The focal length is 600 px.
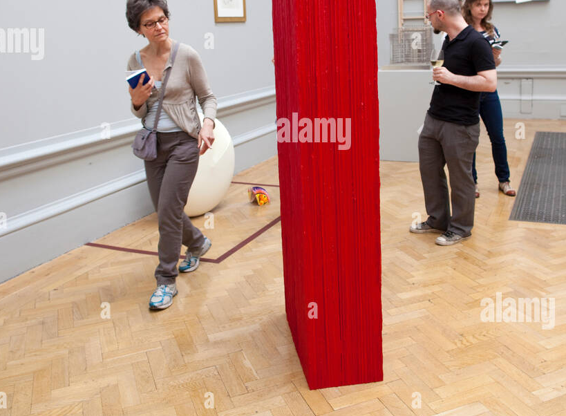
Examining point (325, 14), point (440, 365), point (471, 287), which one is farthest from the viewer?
point (471, 287)

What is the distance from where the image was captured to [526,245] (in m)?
4.10

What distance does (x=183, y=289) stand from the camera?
376cm

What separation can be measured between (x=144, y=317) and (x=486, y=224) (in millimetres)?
2660

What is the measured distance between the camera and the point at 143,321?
3372 millimetres

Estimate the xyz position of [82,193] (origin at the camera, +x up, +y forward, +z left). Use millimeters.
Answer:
(120, 4675, 1527)

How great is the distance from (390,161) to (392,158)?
0.04 m

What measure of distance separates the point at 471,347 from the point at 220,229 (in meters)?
2.48

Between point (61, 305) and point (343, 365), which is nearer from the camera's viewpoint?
point (343, 365)

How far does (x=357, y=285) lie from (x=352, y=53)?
3.18 ft

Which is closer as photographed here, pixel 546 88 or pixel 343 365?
pixel 343 365

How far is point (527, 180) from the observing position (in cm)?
575

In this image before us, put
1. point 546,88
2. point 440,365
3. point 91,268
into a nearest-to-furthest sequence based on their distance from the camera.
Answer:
point 440,365, point 91,268, point 546,88

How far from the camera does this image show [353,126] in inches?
94.6

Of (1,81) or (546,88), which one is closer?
(1,81)

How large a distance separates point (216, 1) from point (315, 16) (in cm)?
415

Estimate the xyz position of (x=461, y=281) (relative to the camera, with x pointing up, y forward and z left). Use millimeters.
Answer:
(-442, 3611, -1082)

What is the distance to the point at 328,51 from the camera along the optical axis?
232 centimetres

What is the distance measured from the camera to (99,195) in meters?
4.79

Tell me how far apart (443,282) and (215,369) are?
1516mm

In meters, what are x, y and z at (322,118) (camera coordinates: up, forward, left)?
(0.36, 2.37, -0.16)

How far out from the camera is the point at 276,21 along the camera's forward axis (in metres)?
2.87

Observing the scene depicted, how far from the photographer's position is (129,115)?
506 centimetres
